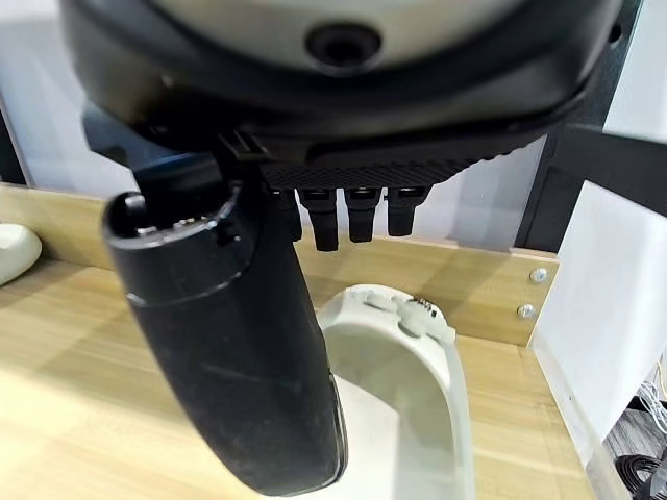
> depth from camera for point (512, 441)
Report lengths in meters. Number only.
0.211
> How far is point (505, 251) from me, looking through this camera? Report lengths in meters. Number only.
0.268
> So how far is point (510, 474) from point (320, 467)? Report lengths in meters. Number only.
0.176
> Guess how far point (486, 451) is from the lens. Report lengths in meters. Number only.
0.204
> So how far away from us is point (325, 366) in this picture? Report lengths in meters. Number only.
0.077
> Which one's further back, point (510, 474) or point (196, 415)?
point (510, 474)
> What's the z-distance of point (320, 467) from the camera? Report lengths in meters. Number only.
0.079
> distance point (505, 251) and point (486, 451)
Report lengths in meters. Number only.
0.155
